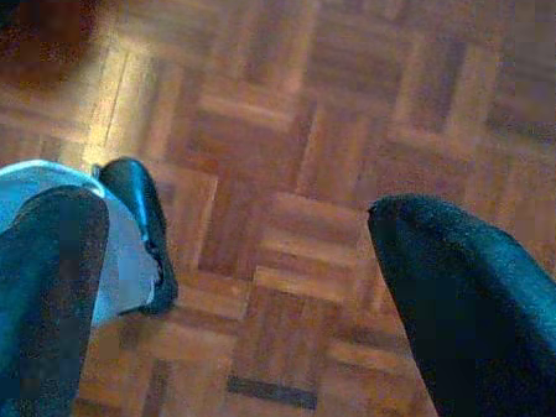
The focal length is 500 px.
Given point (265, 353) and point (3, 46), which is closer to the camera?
point (3, 46)

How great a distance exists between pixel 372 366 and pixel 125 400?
1.105 ft

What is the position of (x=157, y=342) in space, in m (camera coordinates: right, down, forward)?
(-0.161, 0.178, 0.669)

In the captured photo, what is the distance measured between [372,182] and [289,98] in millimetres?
156

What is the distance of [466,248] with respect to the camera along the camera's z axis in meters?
0.07

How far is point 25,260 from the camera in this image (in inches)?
2.56

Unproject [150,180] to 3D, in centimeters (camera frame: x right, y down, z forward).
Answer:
(-16.4, -3.6, 63.1)

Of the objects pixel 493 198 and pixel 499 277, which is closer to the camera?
pixel 499 277

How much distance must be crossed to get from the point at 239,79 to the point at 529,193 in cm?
42.6

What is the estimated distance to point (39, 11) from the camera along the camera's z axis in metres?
0.59

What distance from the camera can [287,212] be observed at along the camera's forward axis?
2.177 feet

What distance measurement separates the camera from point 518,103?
694 mm

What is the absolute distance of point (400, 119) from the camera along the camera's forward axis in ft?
2.21

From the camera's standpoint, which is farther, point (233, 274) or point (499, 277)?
point (233, 274)

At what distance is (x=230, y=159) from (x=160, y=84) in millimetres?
131

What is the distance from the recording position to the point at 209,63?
2.053 ft

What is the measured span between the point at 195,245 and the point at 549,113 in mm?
510

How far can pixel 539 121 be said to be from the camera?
2.303 ft

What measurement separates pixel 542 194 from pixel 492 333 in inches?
28.88

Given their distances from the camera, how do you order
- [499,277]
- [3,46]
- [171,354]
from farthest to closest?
[171,354] → [3,46] → [499,277]

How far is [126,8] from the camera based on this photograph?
60.0cm

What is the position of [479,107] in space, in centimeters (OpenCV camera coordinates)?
(26.9, -13.7, 68.7)

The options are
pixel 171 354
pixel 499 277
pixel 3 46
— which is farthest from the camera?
pixel 171 354
